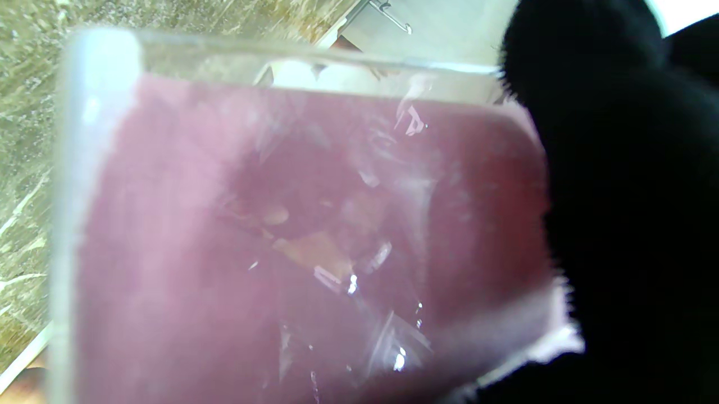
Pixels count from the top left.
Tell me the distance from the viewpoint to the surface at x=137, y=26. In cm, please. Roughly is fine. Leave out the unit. 20
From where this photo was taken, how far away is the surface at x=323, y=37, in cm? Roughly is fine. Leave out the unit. 56
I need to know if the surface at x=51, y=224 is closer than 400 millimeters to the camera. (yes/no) yes
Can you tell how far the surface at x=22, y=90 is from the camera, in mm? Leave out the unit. 158
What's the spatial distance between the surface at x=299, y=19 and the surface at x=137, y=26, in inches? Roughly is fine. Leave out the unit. 10
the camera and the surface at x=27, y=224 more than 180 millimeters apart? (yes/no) yes
